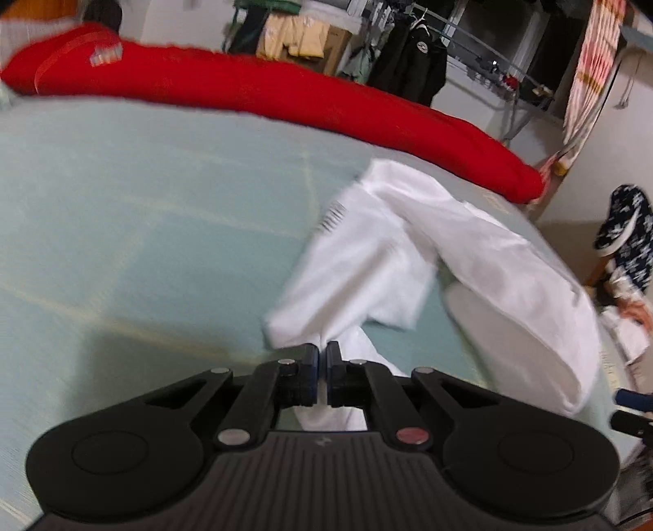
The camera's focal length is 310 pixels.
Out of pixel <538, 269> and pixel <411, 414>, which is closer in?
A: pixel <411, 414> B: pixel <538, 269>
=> A: pixel <411, 414>
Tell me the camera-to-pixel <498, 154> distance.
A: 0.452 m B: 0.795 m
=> B: 0.795 m
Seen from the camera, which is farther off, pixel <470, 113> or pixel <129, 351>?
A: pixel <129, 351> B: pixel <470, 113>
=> B: pixel <470, 113>
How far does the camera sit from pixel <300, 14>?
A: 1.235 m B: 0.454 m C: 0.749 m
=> A: 1.235 m
